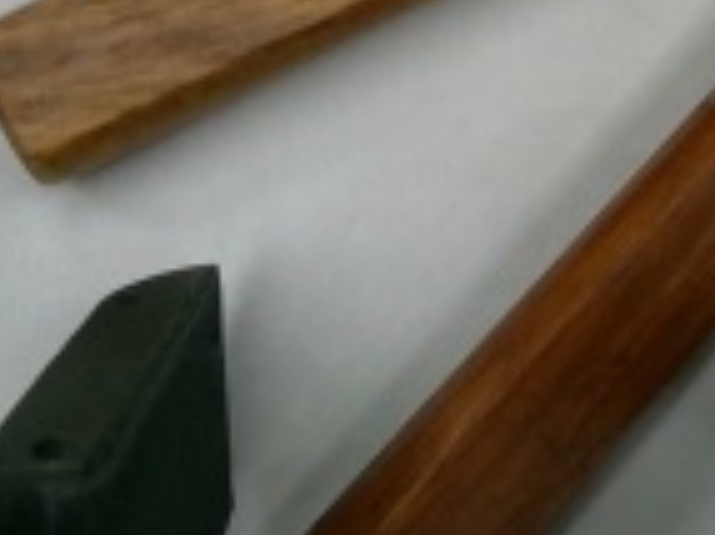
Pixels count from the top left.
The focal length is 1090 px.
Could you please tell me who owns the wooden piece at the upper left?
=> The photo can't tell me that.
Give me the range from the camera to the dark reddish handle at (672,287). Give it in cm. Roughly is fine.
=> Around 10 centimeters.
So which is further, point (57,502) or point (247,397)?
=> Point (247,397).
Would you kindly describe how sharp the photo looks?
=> The photo is rather blurry, with soft edges and little fine detail.
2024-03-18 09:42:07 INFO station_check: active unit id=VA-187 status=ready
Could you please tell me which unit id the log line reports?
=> The log line reports the unit id VA-187.
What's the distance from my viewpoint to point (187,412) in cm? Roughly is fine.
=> Around 8 centimeters.
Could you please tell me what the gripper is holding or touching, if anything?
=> The gripper doesn't appear to be holding anything in this view.
